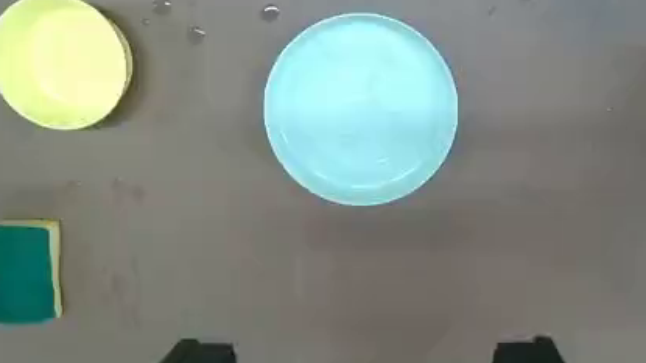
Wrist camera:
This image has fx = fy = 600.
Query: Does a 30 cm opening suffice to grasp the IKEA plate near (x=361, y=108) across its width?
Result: Yep
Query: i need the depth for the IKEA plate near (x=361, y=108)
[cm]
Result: 58.7 cm
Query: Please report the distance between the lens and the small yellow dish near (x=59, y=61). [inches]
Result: 22.2 in
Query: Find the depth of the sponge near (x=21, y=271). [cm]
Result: 59.8 cm
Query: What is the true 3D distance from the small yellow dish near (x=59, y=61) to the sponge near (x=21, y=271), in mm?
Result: 216 mm
